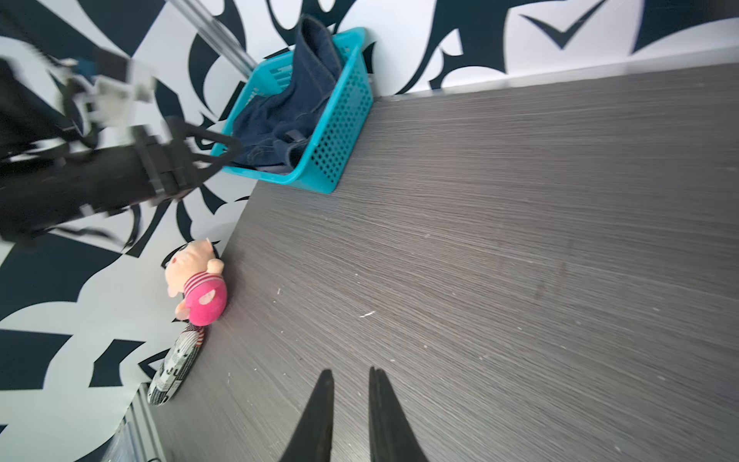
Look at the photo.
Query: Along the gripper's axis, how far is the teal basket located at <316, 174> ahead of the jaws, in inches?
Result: The gripper's remaining advance to be level with the teal basket located at <316, 174> is 13.4 inches.
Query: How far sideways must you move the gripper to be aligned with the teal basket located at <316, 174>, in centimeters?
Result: The left/right displacement of the teal basket located at <316, 174> relative to the tool tip is 5.4 centimeters left.
